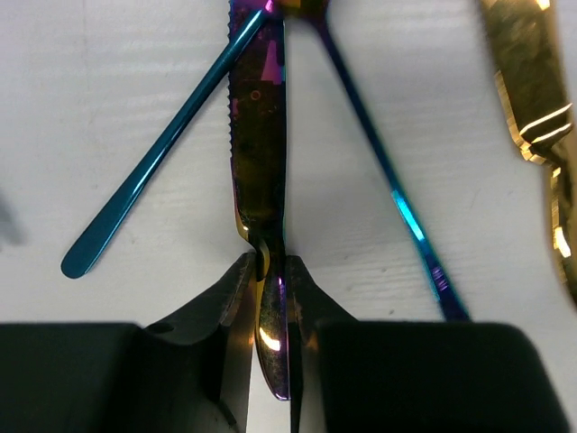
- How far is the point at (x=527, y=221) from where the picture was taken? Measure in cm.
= 14.0
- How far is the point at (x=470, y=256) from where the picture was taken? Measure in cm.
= 14.8
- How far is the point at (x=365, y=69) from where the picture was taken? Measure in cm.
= 11.2
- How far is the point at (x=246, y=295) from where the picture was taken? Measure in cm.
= 10.4
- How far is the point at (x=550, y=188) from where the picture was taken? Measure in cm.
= 13.2
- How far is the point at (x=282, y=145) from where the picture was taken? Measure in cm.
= 12.1
